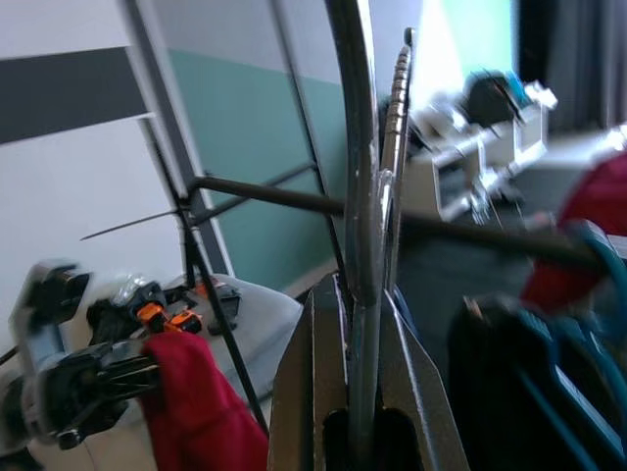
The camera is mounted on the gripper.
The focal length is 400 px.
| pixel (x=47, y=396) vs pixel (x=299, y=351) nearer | pixel (x=299, y=351) |
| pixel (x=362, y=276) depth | 6.9 centimetres |
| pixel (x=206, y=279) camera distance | 66.8 centimetres |
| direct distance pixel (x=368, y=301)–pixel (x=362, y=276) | 0.5 centimetres |
